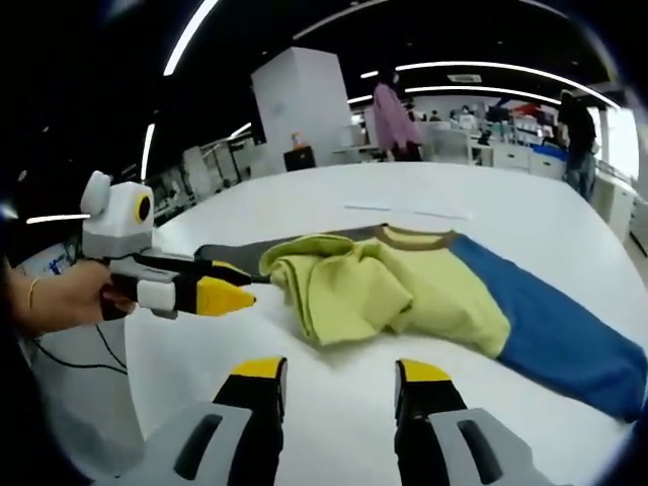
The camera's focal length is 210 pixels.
Tell me by how much the point at (262, 250) is farther from the camera than the point at (463, 299). -> 22.2 cm, approximately.
How far into the scene is the point at (327, 302), counting from the camera? -> It's 19.0 cm away.
depth from camera for the point at (174, 354) -> About 20.8 cm.
